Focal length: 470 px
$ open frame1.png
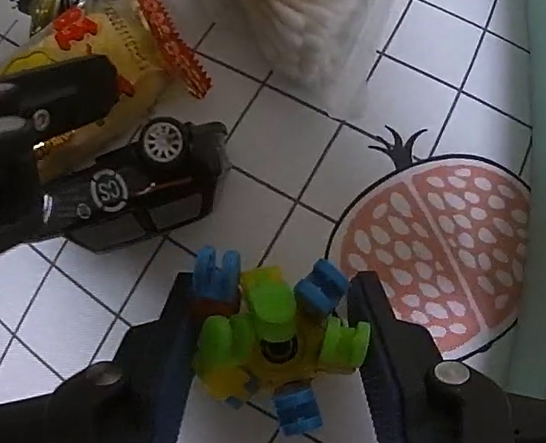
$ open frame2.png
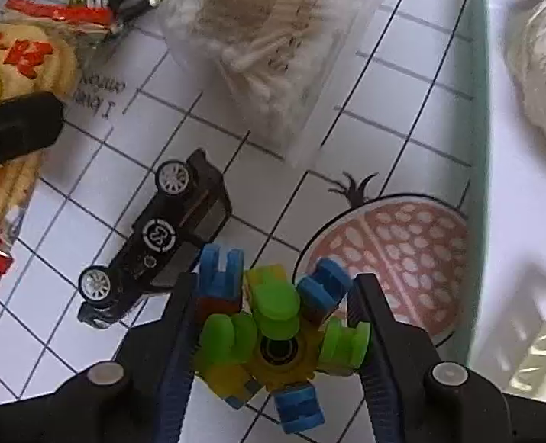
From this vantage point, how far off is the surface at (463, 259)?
around 0.159 m

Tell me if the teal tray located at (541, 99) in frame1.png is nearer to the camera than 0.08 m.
nope

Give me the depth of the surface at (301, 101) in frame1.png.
around 0.145 m

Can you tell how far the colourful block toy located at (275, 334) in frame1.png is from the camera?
around 0.096 m

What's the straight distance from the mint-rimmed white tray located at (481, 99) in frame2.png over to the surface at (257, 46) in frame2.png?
around 0.086 m

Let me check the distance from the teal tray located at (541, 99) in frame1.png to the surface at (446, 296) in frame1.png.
around 0.068 m

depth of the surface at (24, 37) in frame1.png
around 0.164 m

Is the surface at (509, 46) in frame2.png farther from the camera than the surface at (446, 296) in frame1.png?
yep

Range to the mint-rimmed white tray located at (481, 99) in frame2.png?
around 0.158 m

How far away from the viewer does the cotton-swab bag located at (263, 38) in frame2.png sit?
around 0.165 m

